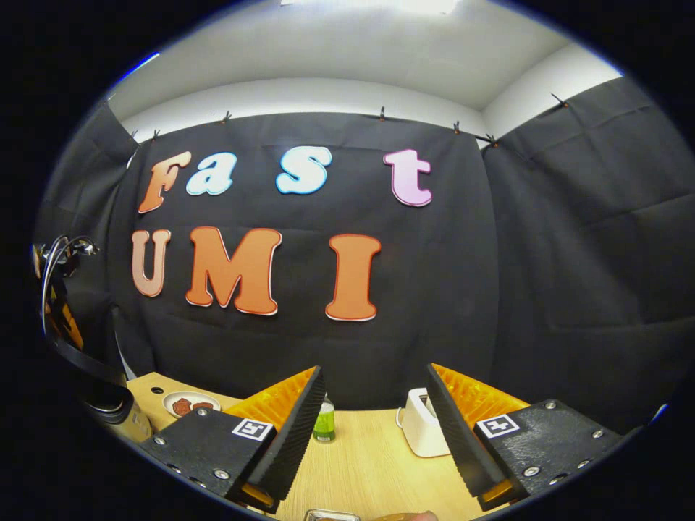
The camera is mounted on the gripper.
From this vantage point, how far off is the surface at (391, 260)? The depth is 76.4 centimetres.
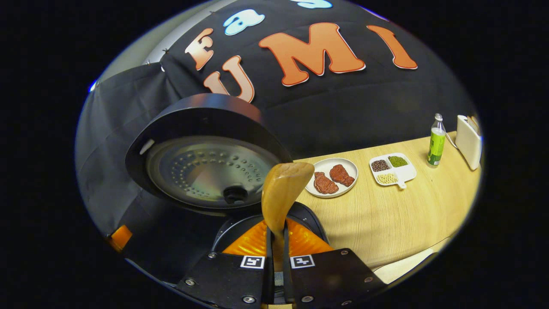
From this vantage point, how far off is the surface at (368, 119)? The depth is 47.7 centimetres.
